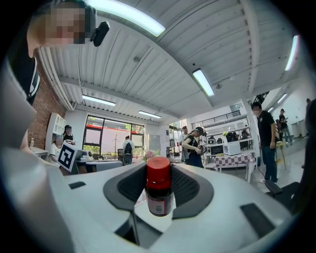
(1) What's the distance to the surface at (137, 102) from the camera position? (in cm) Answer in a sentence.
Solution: The surface at (137, 102) has a depth from the camera of 281.7 cm.
